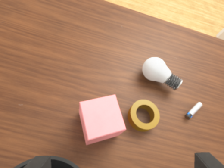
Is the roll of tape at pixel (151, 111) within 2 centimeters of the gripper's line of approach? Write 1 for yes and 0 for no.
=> 0
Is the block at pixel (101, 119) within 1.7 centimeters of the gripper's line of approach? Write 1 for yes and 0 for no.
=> 0
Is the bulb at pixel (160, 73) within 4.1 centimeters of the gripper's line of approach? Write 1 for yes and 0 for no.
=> 0
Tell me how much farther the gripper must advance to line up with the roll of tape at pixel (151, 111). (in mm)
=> 172
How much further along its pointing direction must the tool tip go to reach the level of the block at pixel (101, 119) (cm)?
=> 10.6
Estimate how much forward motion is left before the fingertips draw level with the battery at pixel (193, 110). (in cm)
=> 19.3
